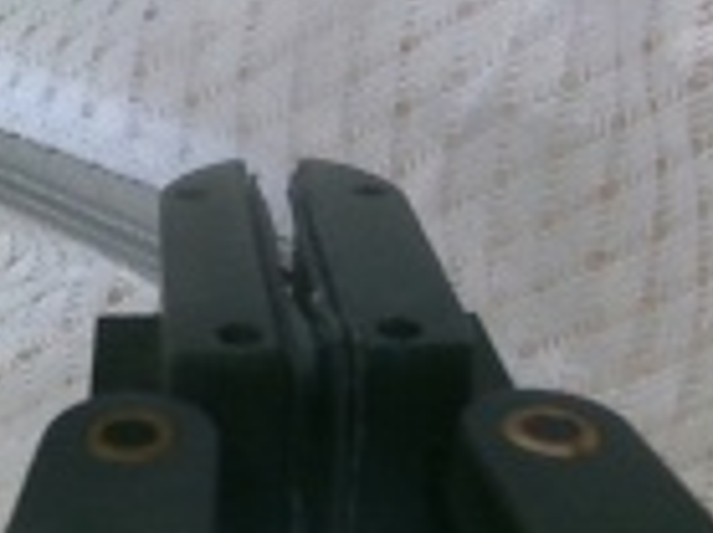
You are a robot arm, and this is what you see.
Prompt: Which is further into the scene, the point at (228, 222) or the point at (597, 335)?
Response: point at (597, 335)

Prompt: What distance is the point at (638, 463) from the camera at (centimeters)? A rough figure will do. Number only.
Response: 7

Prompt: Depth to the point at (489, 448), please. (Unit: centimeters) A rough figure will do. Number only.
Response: 7

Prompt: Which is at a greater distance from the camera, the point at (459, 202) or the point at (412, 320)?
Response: point at (459, 202)

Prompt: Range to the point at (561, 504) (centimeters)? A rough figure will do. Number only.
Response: 7

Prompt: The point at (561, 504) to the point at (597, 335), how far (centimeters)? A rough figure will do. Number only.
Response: 8

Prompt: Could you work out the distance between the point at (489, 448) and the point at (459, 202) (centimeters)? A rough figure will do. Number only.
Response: 9

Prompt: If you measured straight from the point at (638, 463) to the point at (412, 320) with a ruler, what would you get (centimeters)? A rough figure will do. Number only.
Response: 2

